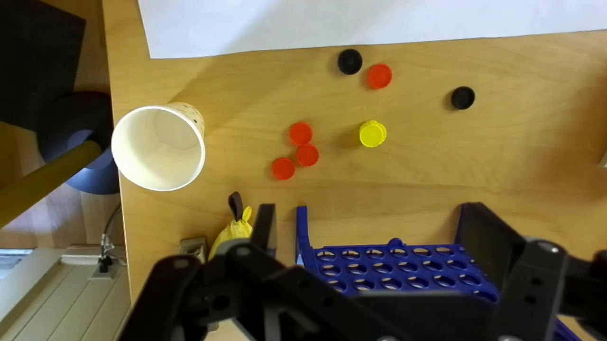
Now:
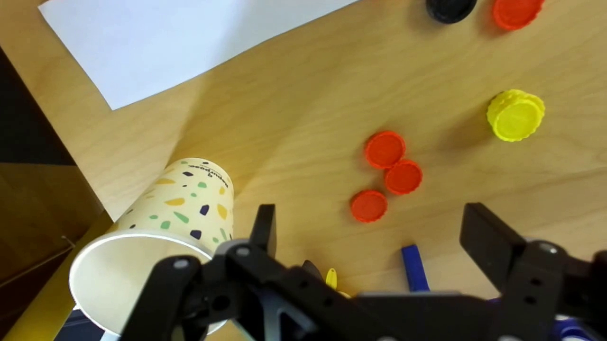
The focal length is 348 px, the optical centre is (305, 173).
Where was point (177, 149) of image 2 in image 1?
[178, 94]
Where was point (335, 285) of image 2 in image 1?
[247, 222]
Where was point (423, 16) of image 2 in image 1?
[335, 66]
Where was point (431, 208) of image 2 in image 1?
[320, 182]
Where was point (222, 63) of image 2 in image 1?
[225, 54]
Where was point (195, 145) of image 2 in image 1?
[190, 95]
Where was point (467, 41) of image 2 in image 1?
[354, 87]
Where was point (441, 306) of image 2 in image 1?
on the gripper
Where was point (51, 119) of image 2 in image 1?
[109, 51]
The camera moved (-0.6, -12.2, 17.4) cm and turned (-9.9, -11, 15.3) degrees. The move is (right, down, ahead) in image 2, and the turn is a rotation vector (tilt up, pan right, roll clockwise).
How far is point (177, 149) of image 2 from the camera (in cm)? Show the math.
Match in image 1: (178, 94)
Lens distortion: small
Without the rotation = (178, 94) rotated by (9.9, 11, -15.3) degrees = (221, 63)
Parallax in y = 63 − 149 = -86 px
Pixels from centre = 63 − 173 = -110 px
Depth = (focal length × move down − pixels from centre × move ahead) ÷ parallax = (348 × (-12.2) − (-110) × 17.4) ÷ (-86) = (-4245.6 − (-1914)) ÷ (-86) = -2331.6 ÷ (-86) = 27.1 cm
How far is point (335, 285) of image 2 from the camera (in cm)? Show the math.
Match in image 1: (247, 222)
Lens distortion: small
Without the rotation = (247, 222) rotated by (9.9, 11, -15.3) degrees = (321, 166)
Parallax in y = 166 − 285 = -119 px
Pixels from centre = 166 − 173 = -7 px
Depth = (focal length × move down − pixels from centre × move ahead) ÷ parallax = (348 × (-12.2) − (-7) × 17.4) ÷ (-119) = (-4245.6 − (-121.8)) ÷ (-119) = -4123.8 ÷ (-119) = 34.7 cm
